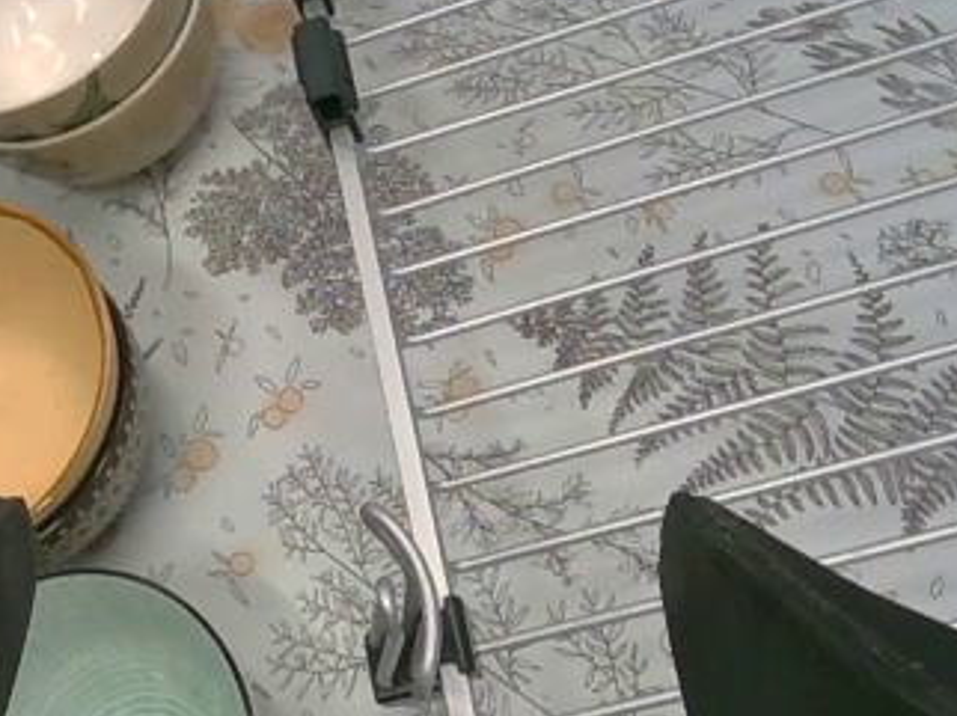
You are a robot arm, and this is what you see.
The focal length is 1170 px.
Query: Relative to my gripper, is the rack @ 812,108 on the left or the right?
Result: The rack @ 812,108? right.
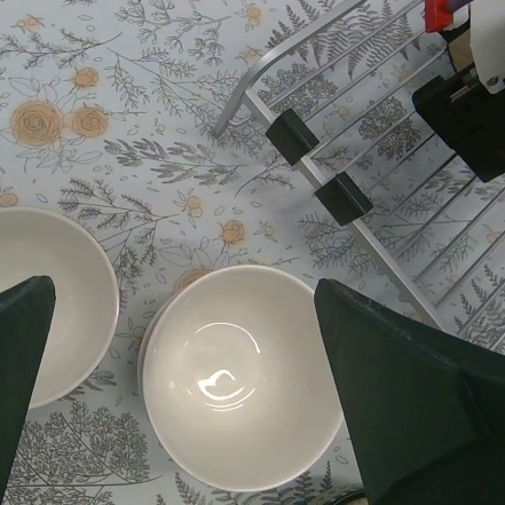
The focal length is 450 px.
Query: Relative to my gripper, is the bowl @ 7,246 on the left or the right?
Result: The bowl @ 7,246? left.
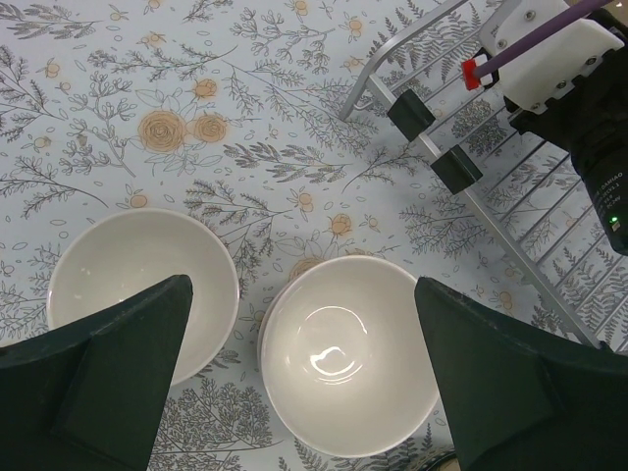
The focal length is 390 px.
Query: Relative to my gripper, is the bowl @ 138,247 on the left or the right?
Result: The bowl @ 138,247? left.
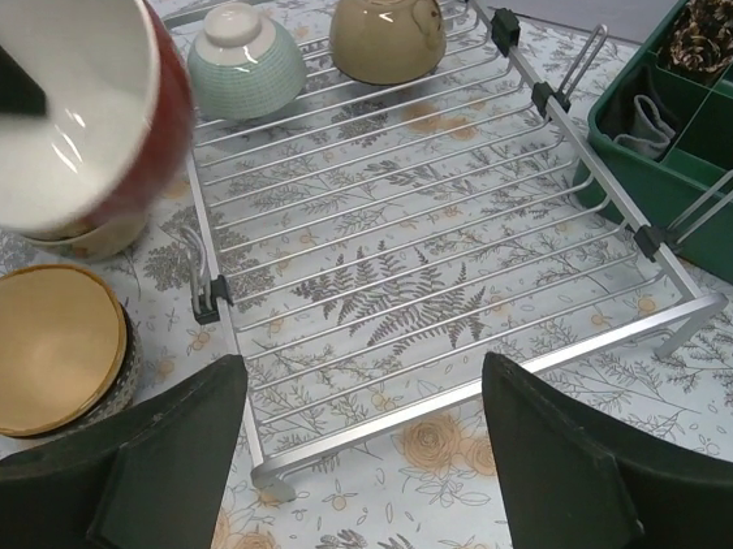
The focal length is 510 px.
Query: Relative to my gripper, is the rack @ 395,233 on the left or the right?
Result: The rack @ 395,233? right.
